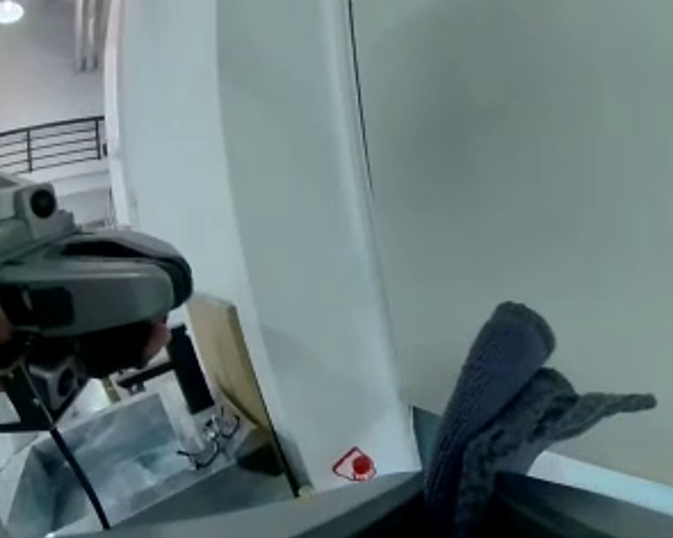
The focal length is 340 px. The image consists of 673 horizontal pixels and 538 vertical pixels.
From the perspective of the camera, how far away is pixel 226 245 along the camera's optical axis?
56.5cm

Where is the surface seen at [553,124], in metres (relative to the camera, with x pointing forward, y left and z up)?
(0.305, -0.218, 0.164)

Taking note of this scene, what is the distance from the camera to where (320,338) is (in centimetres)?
57.6

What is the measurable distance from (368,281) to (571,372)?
383mm

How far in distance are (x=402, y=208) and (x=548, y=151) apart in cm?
24.8

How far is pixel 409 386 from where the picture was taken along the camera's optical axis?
0.611m

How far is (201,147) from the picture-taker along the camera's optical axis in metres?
0.606

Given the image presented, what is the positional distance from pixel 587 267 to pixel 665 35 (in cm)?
25.1

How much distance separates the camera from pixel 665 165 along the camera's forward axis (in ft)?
0.699

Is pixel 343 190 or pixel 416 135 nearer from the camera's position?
pixel 416 135

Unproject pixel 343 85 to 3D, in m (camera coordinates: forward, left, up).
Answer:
(0.587, 0.002, 0.319)

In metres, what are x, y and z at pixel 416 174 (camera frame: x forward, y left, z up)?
(0.491, -0.111, 0.141)

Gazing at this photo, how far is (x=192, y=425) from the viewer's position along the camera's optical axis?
0.624 metres

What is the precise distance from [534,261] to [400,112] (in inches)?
11.80

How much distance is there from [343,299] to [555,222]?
374 millimetres

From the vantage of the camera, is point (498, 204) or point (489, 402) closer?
point (489, 402)

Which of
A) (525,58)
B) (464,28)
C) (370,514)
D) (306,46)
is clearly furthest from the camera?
(306,46)

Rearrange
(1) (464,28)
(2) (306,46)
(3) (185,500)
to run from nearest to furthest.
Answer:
(1) (464,28) < (3) (185,500) < (2) (306,46)

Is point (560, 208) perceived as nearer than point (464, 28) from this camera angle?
Yes

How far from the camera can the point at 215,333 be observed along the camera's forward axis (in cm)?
72.9

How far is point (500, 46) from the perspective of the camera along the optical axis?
339 millimetres

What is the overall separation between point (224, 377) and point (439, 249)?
1.829 feet

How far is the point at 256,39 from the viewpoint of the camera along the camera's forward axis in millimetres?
523
